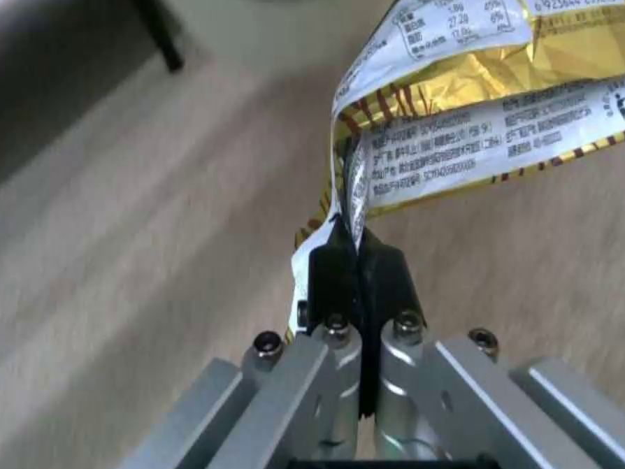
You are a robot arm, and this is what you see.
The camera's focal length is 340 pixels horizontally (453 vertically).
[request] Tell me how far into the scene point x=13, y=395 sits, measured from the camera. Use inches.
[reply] 12.8 inches
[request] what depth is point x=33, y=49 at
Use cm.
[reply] 51.0 centimeters
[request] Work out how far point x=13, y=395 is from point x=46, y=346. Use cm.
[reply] 3.9 centimeters
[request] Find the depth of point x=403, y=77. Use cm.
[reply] 12.8 centimeters
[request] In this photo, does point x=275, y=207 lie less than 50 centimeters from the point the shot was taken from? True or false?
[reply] True
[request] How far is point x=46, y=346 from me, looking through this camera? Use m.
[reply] 0.346 meters
